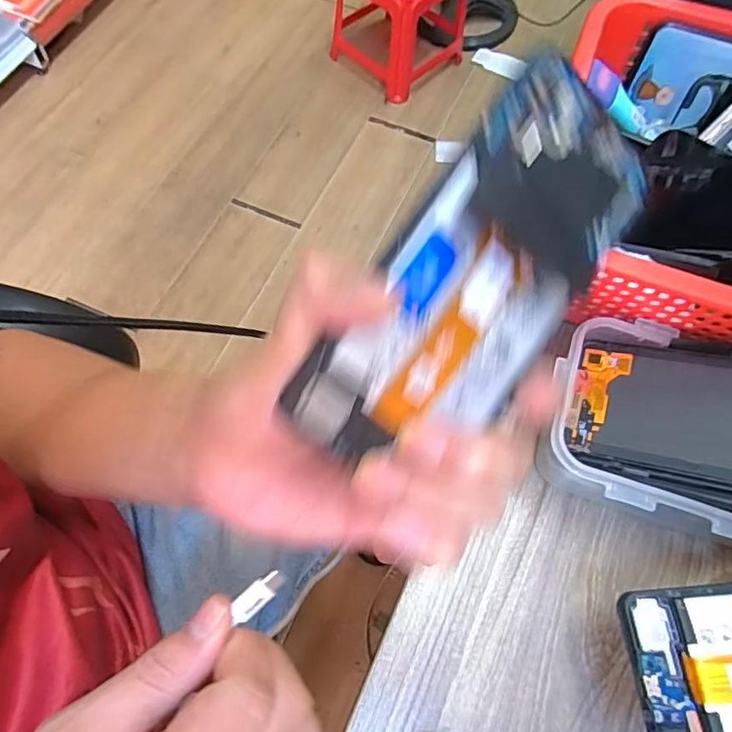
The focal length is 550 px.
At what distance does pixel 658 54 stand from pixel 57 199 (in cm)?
135.6

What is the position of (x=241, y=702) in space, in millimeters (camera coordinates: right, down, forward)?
(-43, 115, 183)

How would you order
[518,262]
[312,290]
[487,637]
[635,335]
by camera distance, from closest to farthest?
[312,290] → [518,262] → [487,637] → [635,335]

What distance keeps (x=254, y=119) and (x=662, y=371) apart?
1.438m

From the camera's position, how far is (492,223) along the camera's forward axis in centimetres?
20.3

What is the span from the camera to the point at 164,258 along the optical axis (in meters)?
1.209

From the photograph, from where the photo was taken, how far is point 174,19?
1.686 metres

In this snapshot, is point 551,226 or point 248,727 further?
point 551,226

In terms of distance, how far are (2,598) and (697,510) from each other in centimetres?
34.5

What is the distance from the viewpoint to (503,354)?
8.21 inches

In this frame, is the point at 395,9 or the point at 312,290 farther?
the point at 395,9

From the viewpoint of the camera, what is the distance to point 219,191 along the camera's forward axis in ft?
4.446

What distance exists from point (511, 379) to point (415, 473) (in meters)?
0.054

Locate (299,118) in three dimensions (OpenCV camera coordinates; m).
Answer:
(-0.174, -0.647, 1.478)

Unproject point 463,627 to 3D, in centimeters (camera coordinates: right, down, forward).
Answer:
(5.1, 13.8, 28.5)

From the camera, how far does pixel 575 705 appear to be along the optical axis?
0.271 meters

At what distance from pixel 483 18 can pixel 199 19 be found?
82.8cm

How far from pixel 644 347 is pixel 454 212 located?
0.172 m

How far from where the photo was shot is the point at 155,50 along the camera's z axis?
163.6cm

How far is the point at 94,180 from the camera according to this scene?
136.3cm

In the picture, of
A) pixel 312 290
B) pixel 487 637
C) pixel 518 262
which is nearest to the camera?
pixel 312 290

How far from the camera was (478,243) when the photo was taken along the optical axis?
0.664ft

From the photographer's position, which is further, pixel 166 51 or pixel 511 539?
pixel 166 51
